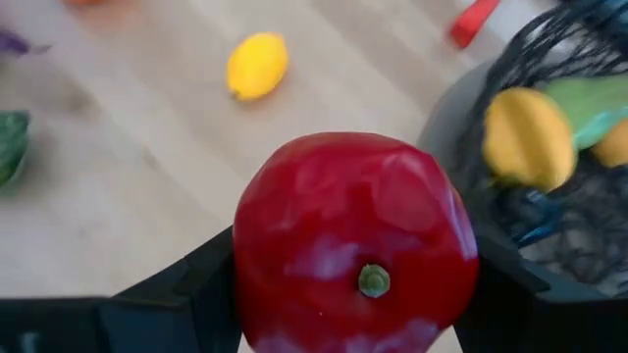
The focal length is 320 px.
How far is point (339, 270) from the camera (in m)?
0.064
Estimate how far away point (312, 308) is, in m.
0.065
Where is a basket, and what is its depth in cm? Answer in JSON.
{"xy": [549, 137], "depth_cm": 27.5}
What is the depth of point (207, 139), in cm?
31.4
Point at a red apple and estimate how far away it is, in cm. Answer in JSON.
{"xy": [355, 240], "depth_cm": 6.4}
